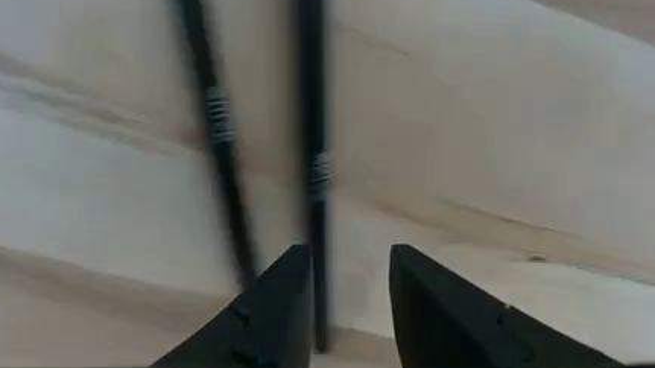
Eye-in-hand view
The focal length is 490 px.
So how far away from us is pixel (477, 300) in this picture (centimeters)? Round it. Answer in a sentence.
From the viewpoint of this photo, pixel (477, 300) is 8 cm away.
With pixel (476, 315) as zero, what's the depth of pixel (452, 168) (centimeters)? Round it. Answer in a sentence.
With pixel (476, 315) set to zero depth, pixel (452, 168) sits at 3 cm.
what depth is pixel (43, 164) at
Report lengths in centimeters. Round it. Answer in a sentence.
The camera is separated from pixel (43, 164) by 10 cm.
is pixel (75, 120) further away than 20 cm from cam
no
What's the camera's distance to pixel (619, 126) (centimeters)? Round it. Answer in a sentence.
From the lens, pixel (619, 126) is about 10 cm away.
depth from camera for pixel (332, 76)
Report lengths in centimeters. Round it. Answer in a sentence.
The estimated depth of pixel (332, 76) from the camera is 9 cm.
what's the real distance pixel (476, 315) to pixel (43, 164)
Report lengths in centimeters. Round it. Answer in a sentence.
The Euclidean distance from pixel (476, 315) to pixel (43, 164) measures 9 cm.
